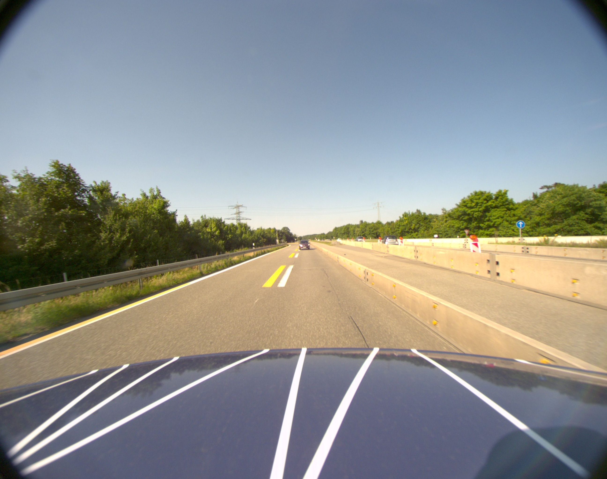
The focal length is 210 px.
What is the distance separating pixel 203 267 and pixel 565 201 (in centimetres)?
4229

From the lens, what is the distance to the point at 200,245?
20.8m

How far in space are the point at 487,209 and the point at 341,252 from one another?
3058cm

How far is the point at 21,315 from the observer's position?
3.99m

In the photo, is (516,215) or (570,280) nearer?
(570,280)

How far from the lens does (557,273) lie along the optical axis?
478cm

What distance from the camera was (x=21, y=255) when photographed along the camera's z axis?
6.76 meters

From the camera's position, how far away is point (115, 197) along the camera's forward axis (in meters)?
12.4

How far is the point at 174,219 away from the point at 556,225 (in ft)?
148

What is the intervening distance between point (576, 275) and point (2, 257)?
15.5 meters

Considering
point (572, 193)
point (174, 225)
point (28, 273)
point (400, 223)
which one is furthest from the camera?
point (400, 223)

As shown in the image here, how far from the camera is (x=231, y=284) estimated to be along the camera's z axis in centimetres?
828

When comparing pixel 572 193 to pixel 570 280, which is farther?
pixel 572 193

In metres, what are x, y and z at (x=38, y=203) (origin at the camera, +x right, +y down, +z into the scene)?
(-10.27, -1.48, 8.23)

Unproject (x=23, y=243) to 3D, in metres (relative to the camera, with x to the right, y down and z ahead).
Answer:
(-9.34, 0.05, 7.07)

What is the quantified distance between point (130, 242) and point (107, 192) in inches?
132

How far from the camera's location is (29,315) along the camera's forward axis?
433 cm

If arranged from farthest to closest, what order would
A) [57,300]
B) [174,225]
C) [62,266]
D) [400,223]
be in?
[400,223], [174,225], [62,266], [57,300]

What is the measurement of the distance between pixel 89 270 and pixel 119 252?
7.24 ft

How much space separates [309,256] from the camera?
20.2 meters

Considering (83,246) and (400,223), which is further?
(400,223)

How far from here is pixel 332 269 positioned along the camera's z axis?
11.4 metres

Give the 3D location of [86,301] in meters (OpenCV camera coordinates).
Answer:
(-5.61, 1.52, 5.47)
